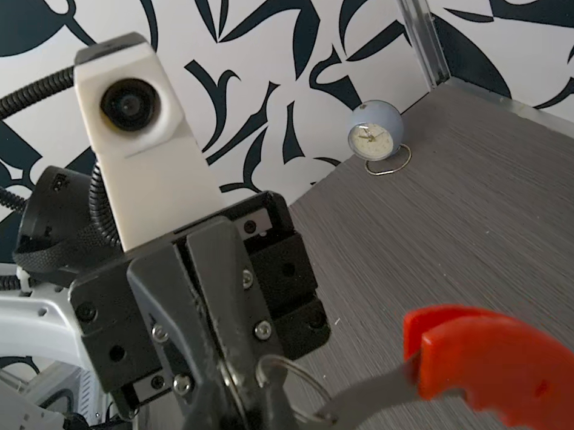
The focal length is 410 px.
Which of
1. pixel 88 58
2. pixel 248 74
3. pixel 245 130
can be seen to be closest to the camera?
pixel 88 58

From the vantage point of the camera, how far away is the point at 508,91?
0.663m

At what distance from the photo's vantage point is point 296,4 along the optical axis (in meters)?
0.642

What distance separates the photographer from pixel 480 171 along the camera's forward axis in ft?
1.944

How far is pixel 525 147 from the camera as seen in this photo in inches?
22.90

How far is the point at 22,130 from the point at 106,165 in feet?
1.839

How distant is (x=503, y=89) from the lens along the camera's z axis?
0.671m

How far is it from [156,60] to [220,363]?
0.327 feet

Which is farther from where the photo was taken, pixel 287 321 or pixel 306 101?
pixel 306 101

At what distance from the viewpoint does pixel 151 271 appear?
5.56 inches

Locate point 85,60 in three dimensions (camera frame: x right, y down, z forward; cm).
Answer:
(-7.5, -5.3, 13.7)

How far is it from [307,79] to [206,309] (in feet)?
2.112

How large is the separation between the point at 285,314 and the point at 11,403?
0.396 meters

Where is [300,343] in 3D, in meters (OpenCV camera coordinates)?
(0.004, 0.050, 0.182)

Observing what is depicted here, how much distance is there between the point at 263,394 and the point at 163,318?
0.046 m

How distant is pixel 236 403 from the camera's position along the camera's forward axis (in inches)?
4.10

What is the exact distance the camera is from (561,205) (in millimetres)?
511

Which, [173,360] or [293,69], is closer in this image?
[173,360]

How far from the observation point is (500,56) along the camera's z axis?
62.6 centimetres

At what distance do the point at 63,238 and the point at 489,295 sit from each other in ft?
1.464

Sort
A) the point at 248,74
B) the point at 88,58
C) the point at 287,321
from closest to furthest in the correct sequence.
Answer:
1. the point at 88,58
2. the point at 287,321
3. the point at 248,74

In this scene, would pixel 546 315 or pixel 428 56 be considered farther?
pixel 428 56

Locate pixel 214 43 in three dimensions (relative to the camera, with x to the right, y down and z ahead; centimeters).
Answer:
(-12.1, -26.1, 62.3)
